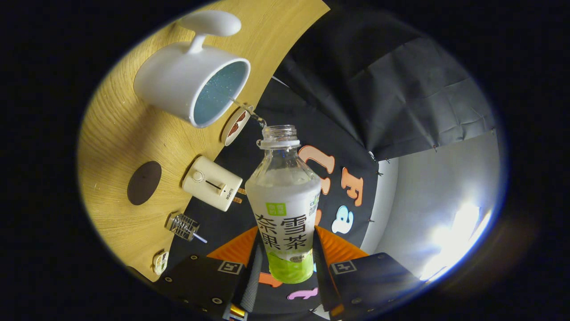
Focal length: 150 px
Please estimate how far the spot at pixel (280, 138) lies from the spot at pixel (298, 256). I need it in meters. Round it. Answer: 0.11 m
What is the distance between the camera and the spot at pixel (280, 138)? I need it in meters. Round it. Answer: 0.09 m
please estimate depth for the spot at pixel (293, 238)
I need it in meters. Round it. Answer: 0.10 m
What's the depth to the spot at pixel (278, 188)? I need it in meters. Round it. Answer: 0.08 m
